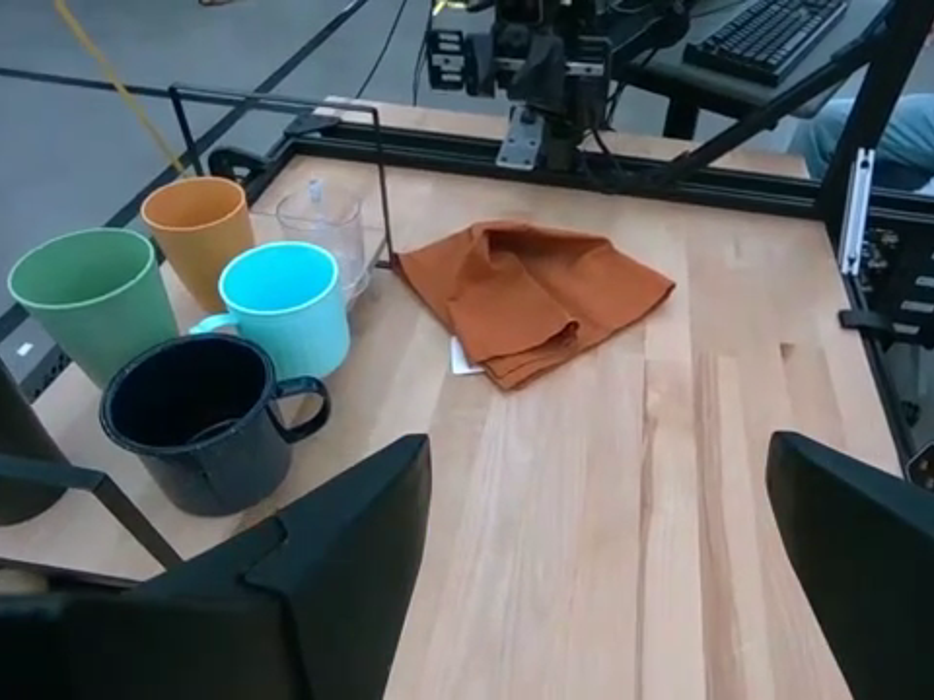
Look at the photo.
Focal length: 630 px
[INFO] width of the navy mug at (187, 415): 12.2 cm
[INFO] the orange cup at (197, 214) observed depth: 54.0 cm
[INFO] the green cup at (84, 280) distance to camera: 45.3 cm
